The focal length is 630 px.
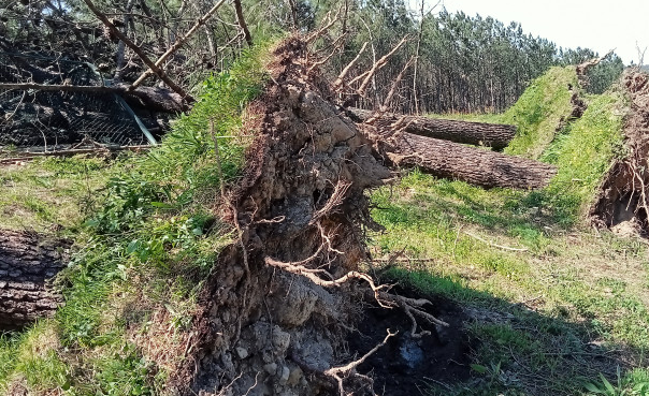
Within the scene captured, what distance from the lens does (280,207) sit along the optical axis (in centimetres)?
349

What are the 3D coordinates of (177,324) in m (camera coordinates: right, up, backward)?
(-0.69, -0.59, -3.02)

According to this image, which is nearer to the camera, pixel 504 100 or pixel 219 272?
pixel 219 272

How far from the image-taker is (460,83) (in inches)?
1147

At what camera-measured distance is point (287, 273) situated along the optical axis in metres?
3.40

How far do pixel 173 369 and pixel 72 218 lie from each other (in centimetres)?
179

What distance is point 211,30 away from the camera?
30.5ft

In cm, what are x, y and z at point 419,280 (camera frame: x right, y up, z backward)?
(79, -68, -521)

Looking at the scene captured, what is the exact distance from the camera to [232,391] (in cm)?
305

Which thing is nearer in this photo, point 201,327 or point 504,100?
point 201,327

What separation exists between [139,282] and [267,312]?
665 mm

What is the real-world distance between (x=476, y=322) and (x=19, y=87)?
19.6 feet

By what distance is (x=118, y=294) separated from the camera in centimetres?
329

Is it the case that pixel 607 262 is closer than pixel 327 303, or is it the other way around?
pixel 327 303

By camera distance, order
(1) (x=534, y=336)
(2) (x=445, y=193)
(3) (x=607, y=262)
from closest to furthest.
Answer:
1. (1) (x=534, y=336)
2. (3) (x=607, y=262)
3. (2) (x=445, y=193)

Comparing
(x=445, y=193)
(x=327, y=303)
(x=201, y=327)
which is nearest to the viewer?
(x=201, y=327)

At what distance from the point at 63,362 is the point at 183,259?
795 millimetres

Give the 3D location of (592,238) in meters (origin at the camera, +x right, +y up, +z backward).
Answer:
(3.24, -0.50, -7.53)

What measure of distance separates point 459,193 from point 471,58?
20951 mm

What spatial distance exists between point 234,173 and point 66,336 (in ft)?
4.03

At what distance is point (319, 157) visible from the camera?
361cm

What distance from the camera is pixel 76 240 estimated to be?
4.01 metres

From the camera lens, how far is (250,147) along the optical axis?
337 cm
